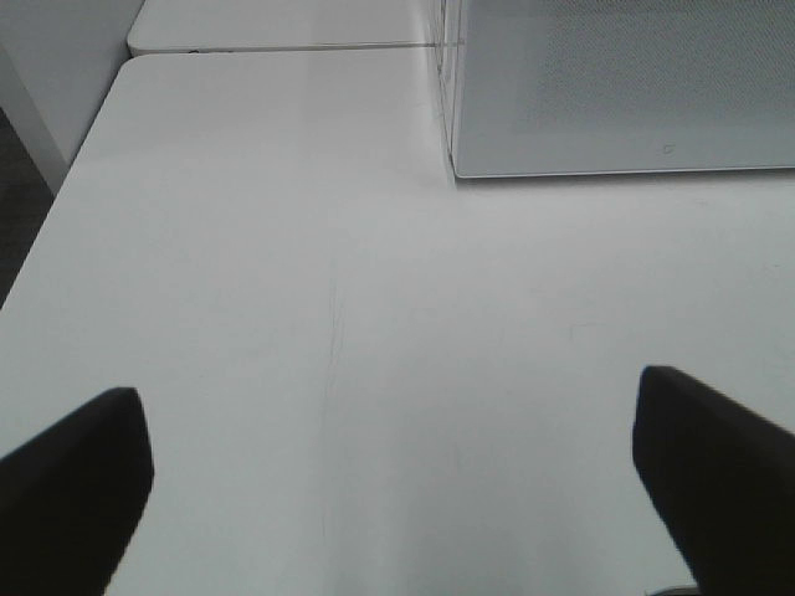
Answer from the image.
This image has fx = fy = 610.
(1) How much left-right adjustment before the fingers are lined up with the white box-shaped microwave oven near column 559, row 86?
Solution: That's 12.7 cm to the right.
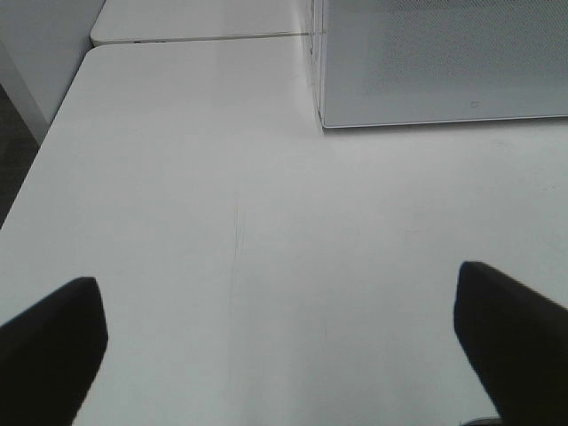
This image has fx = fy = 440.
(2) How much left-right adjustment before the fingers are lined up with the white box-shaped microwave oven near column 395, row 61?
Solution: That's 12.3 cm to the right.
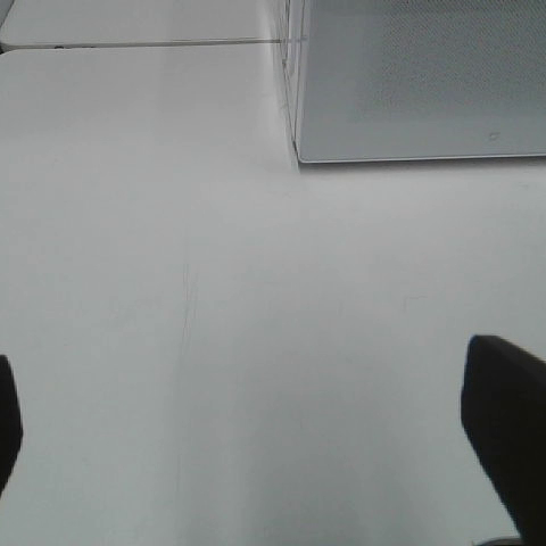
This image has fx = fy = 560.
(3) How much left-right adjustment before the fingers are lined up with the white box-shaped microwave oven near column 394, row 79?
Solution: That's 12.7 cm to the right.
